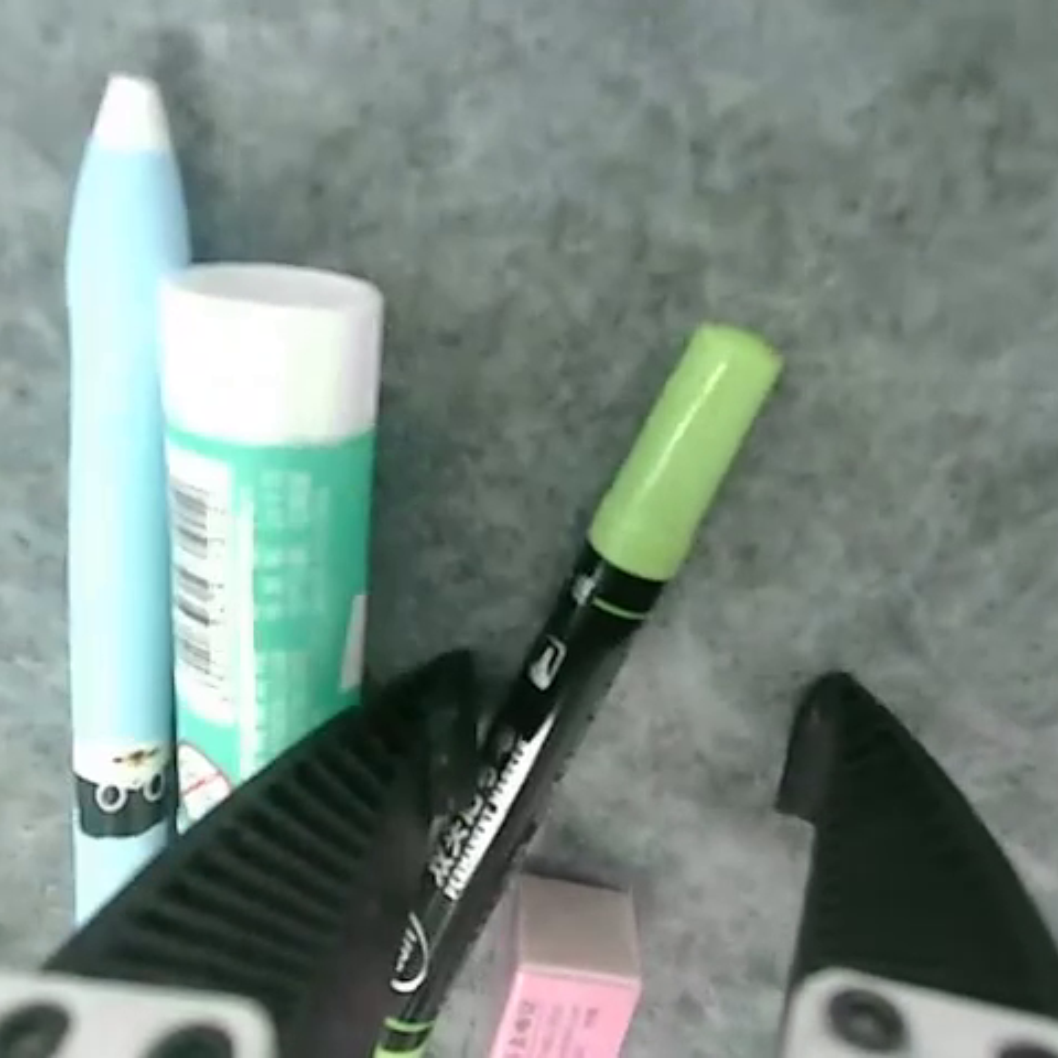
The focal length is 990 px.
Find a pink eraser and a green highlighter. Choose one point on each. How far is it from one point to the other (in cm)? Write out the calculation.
Pink eraser: pixel (556, 970), depth ≈ 11.5 cm
Green highlighter: pixel (666, 472), depth ≈ 9.7 cm
Gap in the image plane ≈ 5.7 cm
Depth gap = 11.5 - 9.7 = 1.8 cm
Straight-line distance = √(gap in the image plane² + depth gap²) = √(5.7² + 1.8²) = 6.0 cm
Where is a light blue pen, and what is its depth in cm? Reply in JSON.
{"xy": [115, 441], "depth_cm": 9.5}
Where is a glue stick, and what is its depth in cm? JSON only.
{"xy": [261, 508], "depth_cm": 9.0}
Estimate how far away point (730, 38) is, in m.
0.087
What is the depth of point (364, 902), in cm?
9.3
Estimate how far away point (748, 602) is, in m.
0.108
